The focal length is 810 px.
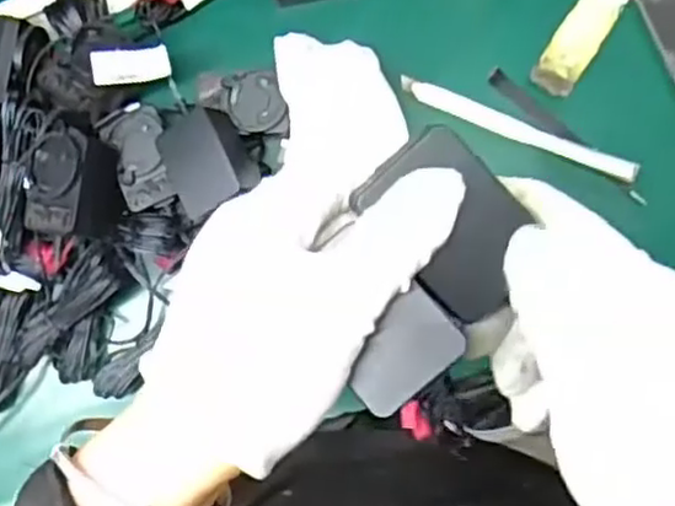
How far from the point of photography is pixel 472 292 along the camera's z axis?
0.882 feet

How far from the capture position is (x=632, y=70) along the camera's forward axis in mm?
500

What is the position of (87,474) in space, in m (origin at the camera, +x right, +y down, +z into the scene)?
(-0.081, 0.073, 0.255)

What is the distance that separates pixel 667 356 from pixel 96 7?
16.28 inches

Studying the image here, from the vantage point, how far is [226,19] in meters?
0.539

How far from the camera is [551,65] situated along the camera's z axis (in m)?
0.501

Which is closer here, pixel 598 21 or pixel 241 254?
pixel 241 254

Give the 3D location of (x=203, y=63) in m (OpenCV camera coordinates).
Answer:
(-0.091, -0.128, 0.549)

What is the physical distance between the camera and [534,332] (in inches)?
10.27

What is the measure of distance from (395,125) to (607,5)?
14.0cm

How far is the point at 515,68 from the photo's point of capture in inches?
19.86

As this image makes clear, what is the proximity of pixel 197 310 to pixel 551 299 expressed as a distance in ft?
0.371

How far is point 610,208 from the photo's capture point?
0.501m

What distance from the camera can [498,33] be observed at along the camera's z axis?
50.8 cm

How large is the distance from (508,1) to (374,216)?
0.297 m

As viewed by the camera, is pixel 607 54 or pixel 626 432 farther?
pixel 607 54

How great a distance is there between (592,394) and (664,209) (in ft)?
0.919

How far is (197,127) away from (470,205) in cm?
24.1

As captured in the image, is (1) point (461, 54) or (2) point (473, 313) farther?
(1) point (461, 54)

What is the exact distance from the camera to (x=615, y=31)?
0.502m

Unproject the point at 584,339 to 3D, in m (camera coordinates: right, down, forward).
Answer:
(0.075, 0.027, 0.258)
